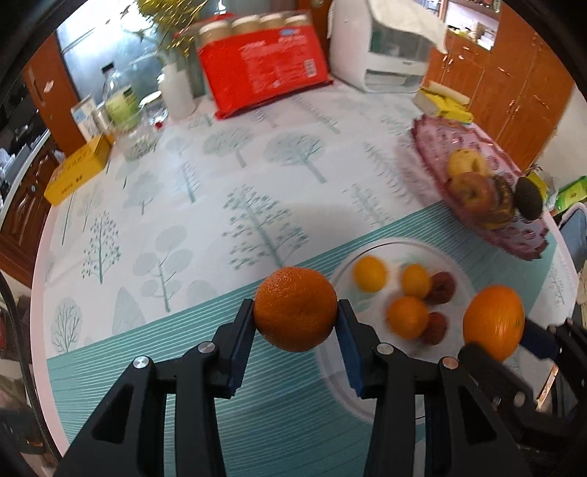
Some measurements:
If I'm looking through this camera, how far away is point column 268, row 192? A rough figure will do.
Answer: 27 cm
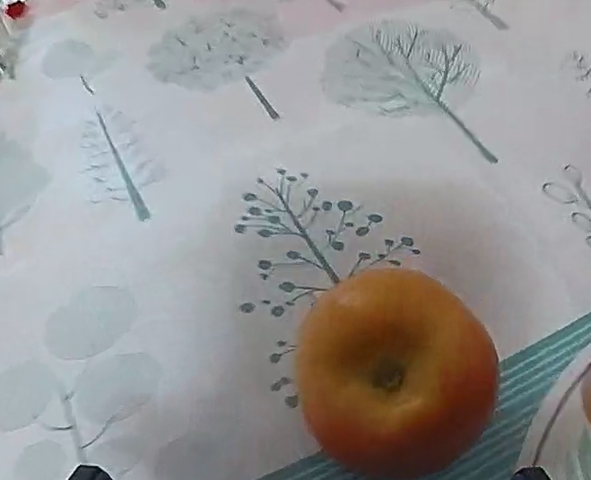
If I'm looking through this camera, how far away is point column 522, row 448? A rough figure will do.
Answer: 18 cm
